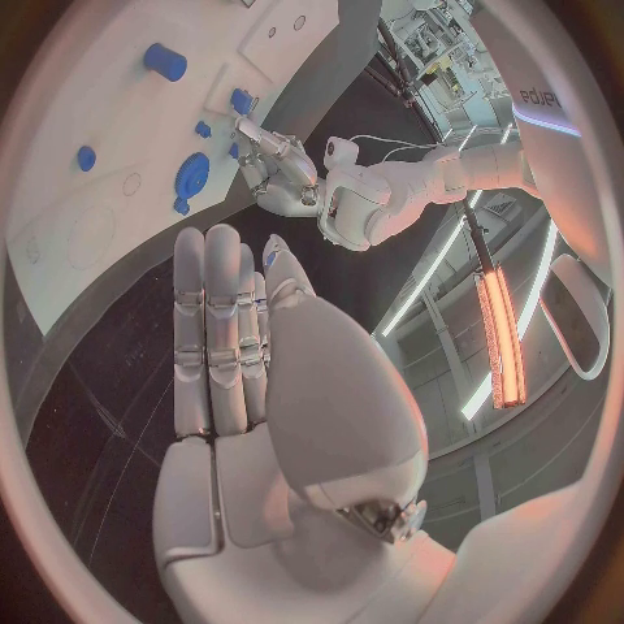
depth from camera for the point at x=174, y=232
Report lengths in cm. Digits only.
26.5

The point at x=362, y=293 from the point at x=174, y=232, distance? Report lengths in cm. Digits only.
127.1

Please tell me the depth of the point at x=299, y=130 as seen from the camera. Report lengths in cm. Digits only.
45.3

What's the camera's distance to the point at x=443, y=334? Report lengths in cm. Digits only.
205.9

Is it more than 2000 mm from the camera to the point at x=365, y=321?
No.

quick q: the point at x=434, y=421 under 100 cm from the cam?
No.

